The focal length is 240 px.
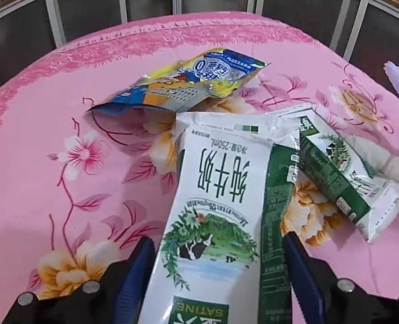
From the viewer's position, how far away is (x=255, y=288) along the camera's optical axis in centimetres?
9.7

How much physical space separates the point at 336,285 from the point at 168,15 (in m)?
1.959

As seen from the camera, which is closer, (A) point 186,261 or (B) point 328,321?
(B) point 328,321

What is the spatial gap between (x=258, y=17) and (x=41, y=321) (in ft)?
2.531

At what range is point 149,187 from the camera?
209mm

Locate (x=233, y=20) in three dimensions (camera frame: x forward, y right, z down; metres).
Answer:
(0.554, 0.081, -0.377)

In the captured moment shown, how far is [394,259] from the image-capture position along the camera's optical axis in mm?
150

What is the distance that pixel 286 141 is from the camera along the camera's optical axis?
0.488ft

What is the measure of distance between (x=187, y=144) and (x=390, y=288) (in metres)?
0.202

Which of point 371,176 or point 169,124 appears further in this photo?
point 169,124

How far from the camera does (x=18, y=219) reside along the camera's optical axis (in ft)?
0.581

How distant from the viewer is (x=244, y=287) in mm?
98

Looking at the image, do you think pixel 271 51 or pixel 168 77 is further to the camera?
pixel 271 51

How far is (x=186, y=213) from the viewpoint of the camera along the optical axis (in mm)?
116

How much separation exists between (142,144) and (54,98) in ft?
0.618

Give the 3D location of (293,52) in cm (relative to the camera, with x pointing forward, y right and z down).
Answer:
(42.9, 18.6, -22.8)

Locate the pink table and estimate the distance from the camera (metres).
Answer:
(23, 155), 0.231 metres

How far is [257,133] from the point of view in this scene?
153mm
